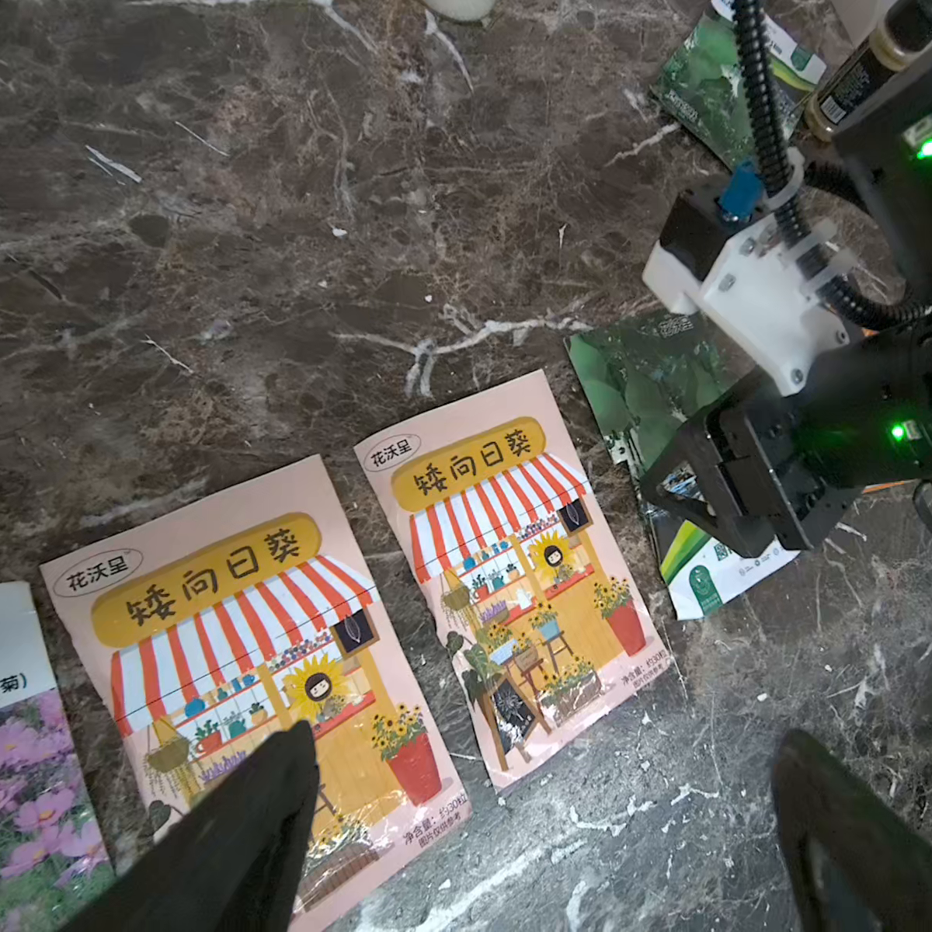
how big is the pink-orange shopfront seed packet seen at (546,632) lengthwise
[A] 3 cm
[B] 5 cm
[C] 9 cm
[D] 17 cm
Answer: [D]
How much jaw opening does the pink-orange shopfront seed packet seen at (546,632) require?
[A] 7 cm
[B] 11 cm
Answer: [B]
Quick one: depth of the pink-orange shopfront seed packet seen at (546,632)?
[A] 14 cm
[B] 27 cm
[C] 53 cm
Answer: [B]
